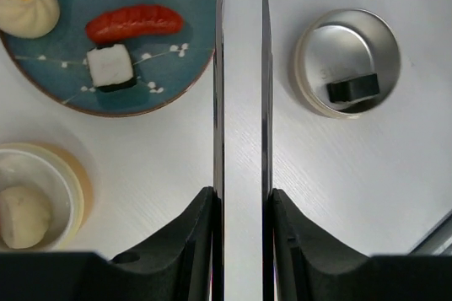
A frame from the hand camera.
In which direction, left or right, would the sausage at pixel [139, 20] need to slide to be horizontally centred in this wrist-camera image?

right

Is the sausage at pixel [139, 20] narrow enough to be grasped by fingers that can open only to 4cm? Yes or no?

Yes.

